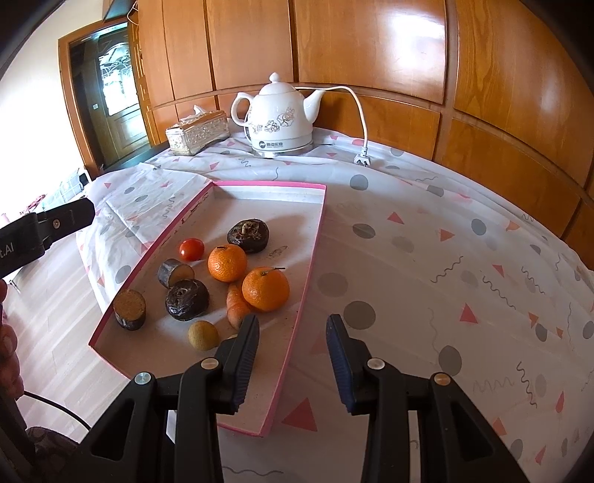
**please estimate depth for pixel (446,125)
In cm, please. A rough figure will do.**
33 cm, roughly.

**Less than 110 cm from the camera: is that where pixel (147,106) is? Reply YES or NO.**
NO.

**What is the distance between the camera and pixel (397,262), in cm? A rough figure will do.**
About 24 cm from the camera.

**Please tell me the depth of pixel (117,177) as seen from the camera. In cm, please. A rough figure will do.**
Around 52 cm.

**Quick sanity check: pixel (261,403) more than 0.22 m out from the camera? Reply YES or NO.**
NO.

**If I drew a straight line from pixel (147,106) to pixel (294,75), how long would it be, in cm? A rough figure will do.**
About 225 cm.

